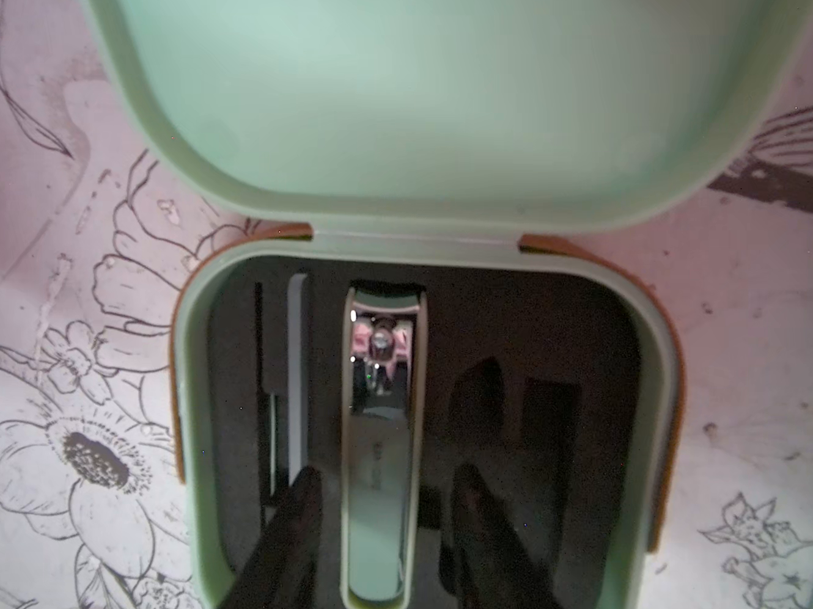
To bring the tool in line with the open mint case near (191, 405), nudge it left.
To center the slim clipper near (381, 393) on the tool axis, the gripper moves 0.2cm left and 2.1cm up.
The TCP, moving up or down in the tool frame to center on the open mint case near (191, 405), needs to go 1.5cm up.
